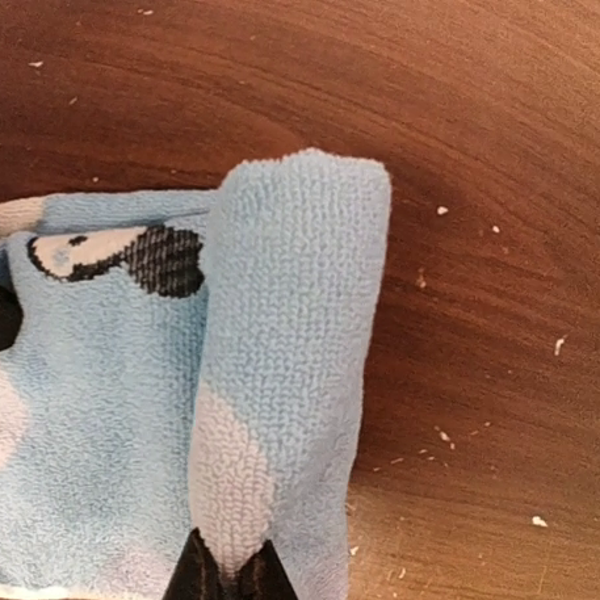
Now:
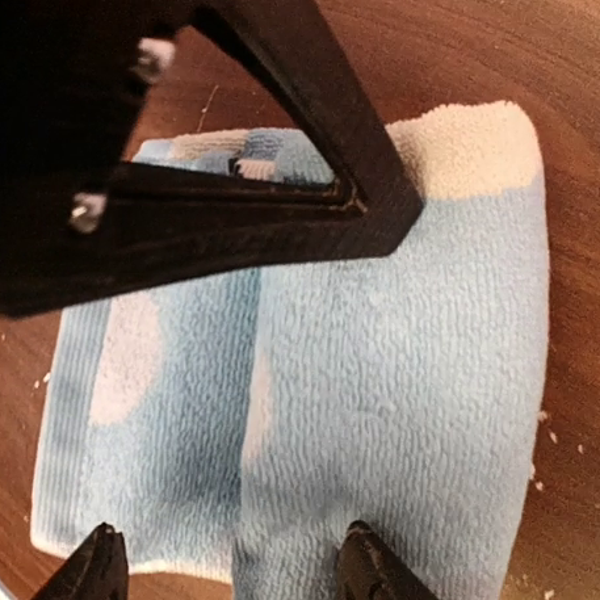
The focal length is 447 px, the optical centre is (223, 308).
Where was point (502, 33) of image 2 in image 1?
[248, 68]
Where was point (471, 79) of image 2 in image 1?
[216, 115]
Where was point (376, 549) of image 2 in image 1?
on the gripper
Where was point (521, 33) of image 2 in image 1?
[267, 66]
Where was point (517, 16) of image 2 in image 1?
[266, 50]
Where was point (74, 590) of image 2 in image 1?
on the gripper
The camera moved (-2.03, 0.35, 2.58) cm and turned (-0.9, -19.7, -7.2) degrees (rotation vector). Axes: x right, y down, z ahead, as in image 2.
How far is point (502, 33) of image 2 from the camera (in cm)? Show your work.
In image 1: (248, 68)
Lens distortion: too large to triangulate
Estimated depth: about 10.0 cm
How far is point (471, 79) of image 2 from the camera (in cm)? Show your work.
In image 1: (216, 115)
Lens distortion: too large to triangulate
Estimated depth: about 10.5 cm
